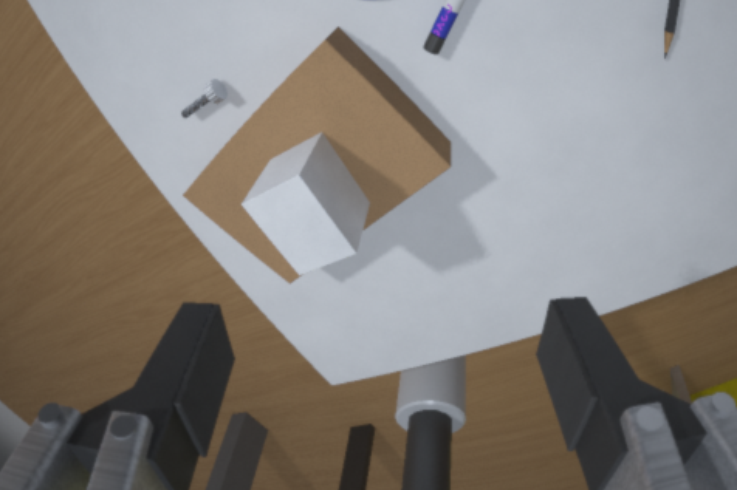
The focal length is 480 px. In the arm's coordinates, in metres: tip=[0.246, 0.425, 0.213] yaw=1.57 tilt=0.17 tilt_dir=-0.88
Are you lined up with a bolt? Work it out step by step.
Bolt: at (212, 93)
Where the gripper would land: (430, 29)
Gap right in the image ≈ -0.165 m
Gap up in the image ≈ -0.043 m
Image right, in the arm's axes = (cos(yaw), sin(yaw)) = (cos(1.57), sin(1.57)) = (0.001, 1.000)
Image up, in the arm's axes = (-sin(yaw), cos(yaw)) = (-1.000, 0.001)
Move = gap right · image right + gap up · image up = -0.165 · (0.001, 1.000) + (-0.043) · (-1.000, 0.001) = (0.043, -0.165) m
New position = tip + move = (0.246, 0.425) + (0.043, -0.165) = (0.289, 0.260) m
Length of the move = √(0.043² + (-0.165)²) = 0.171 m
Lined up (within 0.02 m)? 0.171 ≥ 0.02, so no
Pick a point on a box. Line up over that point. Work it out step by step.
Box: at (349, 121)
Where the gripper would land: (430, 29)
Gap right in the image ≈ -0.053 m
Gap up in the image ≈ -0.056 m
Image right, in the arm's axes = (cos(yaw), sin(yaw)) = (cos(1.57), sin(1.57)) = (0.001, 1.000)
Image up, in the arm's axes = (-sin(yaw), cos(yaw)) = (-1.000, 0.001)
Move = gap right · image right + gap up · image up = -0.053 · (0.001, 1.000) + (-0.056) · (-1.000, 0.001) = (0.056, -0.053) m
New position = tip + move = (0.246, 0.425) + (0.056, -0.053) = (0.302, 0.372) m
Length of the move = √(0.056² + (-0.053)²) = 0.077 m
Lined up before moving (within 0.02 m)? 0.077 ≥ 0.02, so no
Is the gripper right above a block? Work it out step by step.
Block: at (308, 206)
Where the gripper would land: (430, 29)
Gap right in the image ≈ -0.068 m
Gap up in the image ≈ -0.086 m
Image right, in the arm's axes = (cos(yaw), sin(yaw)) = (cos(1.57), sin(1.57)) = (0.001, 1.000)
Image up, in the arm's axes = (-sin(yaw), cos(yaw)) = (-1.000, 0.001)
Move = gap right · image right + gap up · image up = -0.068 · (0.001, 1.000) + (-0.086) · (-1.000, 0.001) = (0.086, -0.068) m
New position = tip + move = (0.246, 0.425) + (0.086, -0.068) = (0.332, 0.357) m
Length of the move = √(0.086² + (-0.068)²) = 0.110 m
Lined up (within 0.02 m)? 0.110 ≥ 0.02, so no
